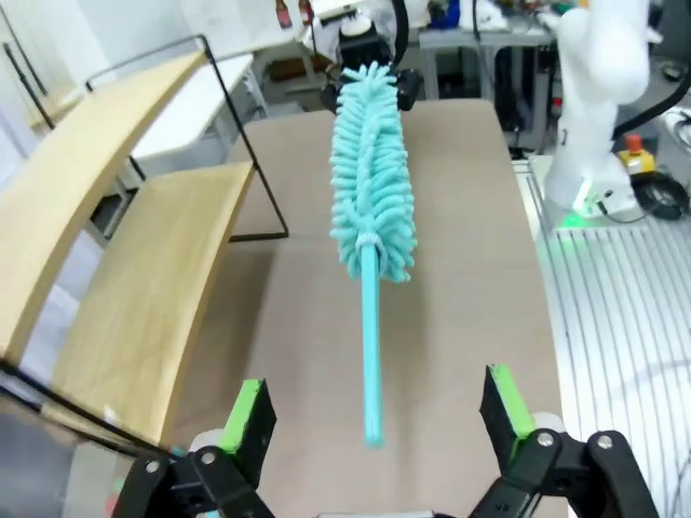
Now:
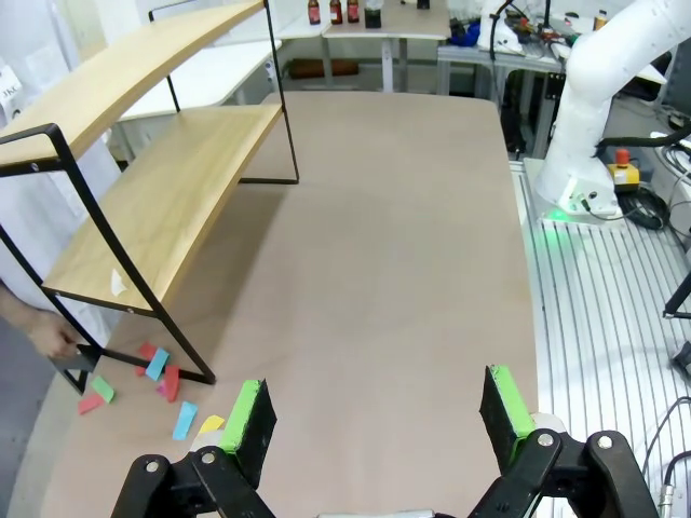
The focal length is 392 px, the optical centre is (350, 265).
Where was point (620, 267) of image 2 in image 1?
[643, 271]
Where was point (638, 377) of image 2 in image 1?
[668, 395]
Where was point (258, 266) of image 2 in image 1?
[258, 345]
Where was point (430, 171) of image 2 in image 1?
[430, 201]
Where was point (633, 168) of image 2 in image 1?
[647, 154]
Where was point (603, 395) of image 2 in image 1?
[633, 422]
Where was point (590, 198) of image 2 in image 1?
[605, 197]
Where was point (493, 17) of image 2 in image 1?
out of view
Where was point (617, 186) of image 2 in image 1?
[632, 176]
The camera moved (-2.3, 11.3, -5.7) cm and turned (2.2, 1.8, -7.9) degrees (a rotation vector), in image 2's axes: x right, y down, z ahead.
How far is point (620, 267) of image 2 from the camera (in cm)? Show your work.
In image 1: (643, 271)
Lens distortion: too large to triangulate
Depth by eye ≈ 70.6 cm
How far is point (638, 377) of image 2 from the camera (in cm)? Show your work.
In image 1: (668, 395)
Lens distortion: too large to triangulate
Depth by eye ≈ 54.1 cm
